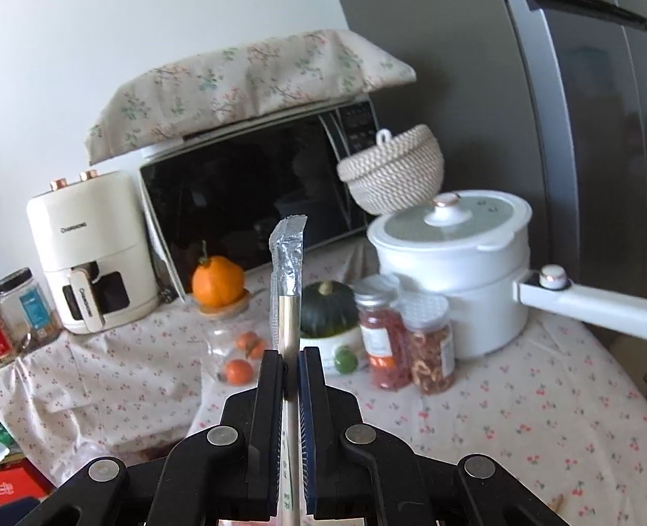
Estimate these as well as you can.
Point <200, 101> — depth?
55.3 centimeters

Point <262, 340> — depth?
62.9 centimeters

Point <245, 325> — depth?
57.1 centimeters

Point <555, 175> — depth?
56.8 centimeters

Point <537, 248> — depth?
66.3 centimeters

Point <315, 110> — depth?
65.4 centimeters

